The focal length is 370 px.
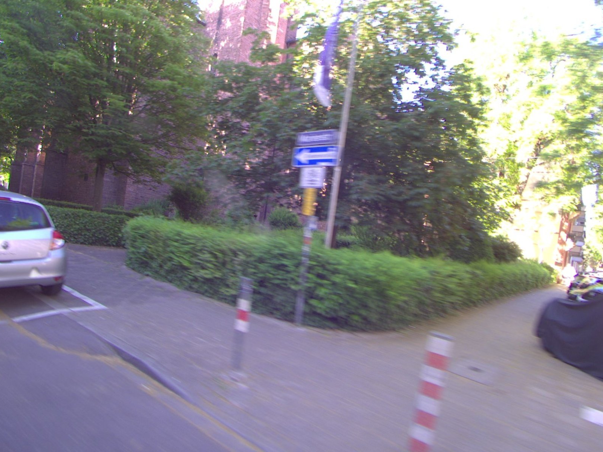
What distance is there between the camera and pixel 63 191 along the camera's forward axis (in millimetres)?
31485

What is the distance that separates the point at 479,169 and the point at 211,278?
7.31m

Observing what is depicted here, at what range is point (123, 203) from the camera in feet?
82.3

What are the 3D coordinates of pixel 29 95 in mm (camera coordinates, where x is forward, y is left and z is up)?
(11857, 8481, 3915)

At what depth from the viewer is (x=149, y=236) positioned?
813 cm

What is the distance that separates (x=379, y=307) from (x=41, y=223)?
16.7ft

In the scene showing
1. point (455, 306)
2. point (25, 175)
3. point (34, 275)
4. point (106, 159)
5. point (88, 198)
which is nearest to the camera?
point (34, 275)

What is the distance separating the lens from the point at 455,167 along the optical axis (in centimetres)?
1062

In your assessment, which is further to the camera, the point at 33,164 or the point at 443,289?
the point at 33,164

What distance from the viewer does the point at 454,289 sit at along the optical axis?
8349mm

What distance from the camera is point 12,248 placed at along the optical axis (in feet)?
16.3

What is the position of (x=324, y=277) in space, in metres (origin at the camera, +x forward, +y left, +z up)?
(5.66, -0.35, -0.76)

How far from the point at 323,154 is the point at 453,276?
5.18 metres

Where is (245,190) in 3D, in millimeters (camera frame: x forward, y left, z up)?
(10586, 1591, 961)

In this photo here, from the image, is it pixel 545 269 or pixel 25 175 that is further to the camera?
pixel 25 175

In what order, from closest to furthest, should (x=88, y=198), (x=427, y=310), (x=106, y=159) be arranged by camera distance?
1. (x=427, y=310)
2. (x=106, y=159)
3. (x=88, y=198)

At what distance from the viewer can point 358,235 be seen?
21.5 meters

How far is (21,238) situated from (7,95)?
1146 centimetres

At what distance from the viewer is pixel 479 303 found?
36.7 feet

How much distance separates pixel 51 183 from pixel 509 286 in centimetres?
3375

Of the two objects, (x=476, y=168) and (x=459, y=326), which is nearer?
(x=459, y=326)

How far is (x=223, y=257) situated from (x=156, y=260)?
78.8 inches

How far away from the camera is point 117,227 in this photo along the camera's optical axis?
40.6ft
